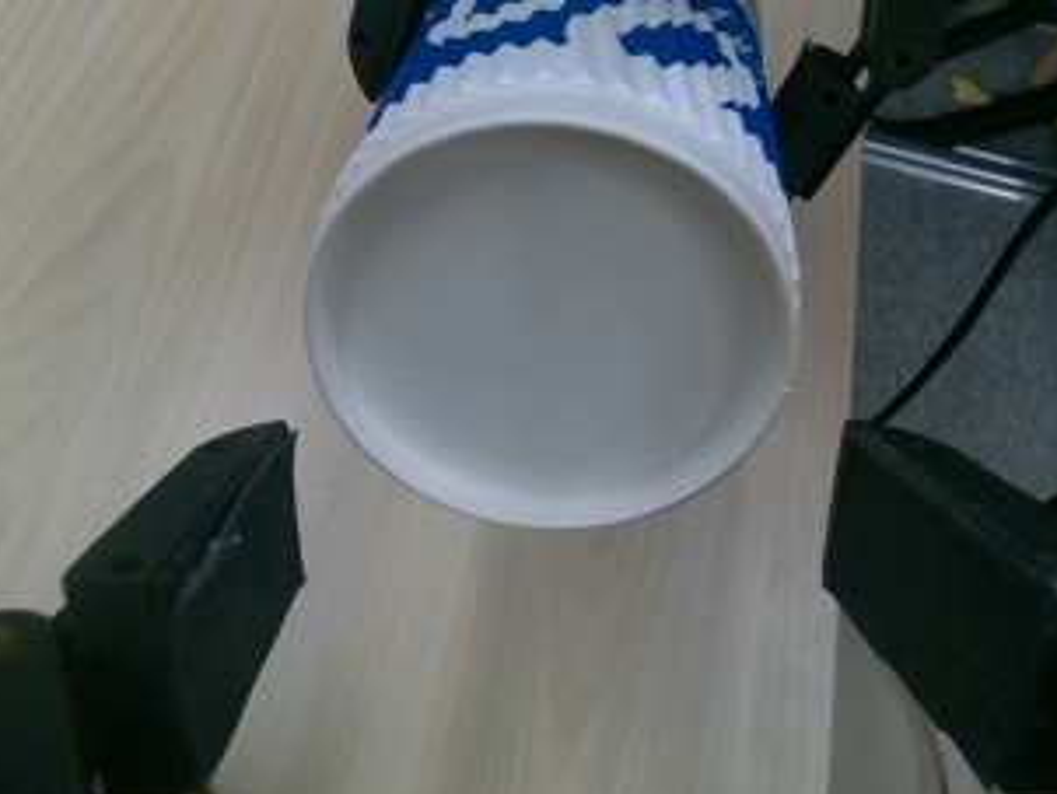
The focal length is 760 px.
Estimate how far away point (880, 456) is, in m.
0.087
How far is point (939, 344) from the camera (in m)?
1.059
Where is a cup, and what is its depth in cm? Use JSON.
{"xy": [554, 288], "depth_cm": 7.7}
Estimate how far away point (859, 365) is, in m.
1.031
